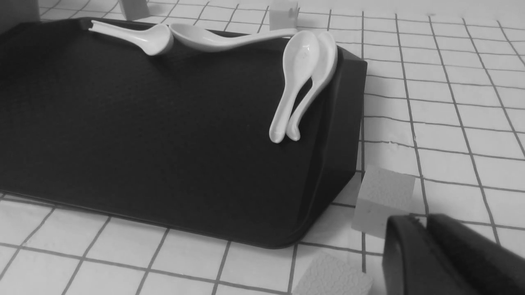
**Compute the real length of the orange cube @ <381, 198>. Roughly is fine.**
5cm

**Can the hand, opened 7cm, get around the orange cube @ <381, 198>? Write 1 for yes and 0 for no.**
1

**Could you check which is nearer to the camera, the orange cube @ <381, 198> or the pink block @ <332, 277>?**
the pink block

